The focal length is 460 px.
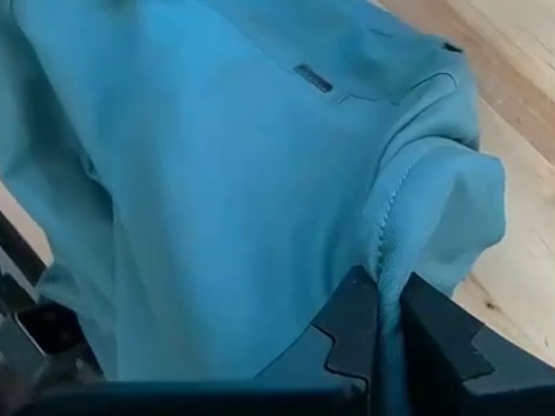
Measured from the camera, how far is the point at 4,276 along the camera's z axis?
369mm

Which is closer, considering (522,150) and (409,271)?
(409,271)

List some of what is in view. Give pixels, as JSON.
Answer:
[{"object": "shirt", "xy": [391, 241]}]

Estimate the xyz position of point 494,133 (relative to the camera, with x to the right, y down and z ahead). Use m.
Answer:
(0.140, -0.048, 0.278)

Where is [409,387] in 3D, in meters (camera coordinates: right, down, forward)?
(0.024, 0.033, 0.081)

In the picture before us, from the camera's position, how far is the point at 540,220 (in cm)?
26.9

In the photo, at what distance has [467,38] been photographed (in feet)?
0.927

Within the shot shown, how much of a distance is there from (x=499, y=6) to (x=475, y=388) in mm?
296

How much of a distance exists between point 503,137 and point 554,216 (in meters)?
0.060

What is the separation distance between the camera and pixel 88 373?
34.6cm

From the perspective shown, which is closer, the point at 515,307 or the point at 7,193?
the point at 515,307

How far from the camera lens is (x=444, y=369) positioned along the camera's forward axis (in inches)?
2.41

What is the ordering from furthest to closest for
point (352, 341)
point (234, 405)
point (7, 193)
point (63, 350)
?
point (7, 193)
point (63, 350)
point (352, 341)
point (234, 405)

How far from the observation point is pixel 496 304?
278 mm

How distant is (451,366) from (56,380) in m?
0.339

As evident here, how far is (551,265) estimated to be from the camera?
0.267 m

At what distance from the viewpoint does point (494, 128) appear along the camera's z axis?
0.912 feet

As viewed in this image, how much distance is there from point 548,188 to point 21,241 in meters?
0.396
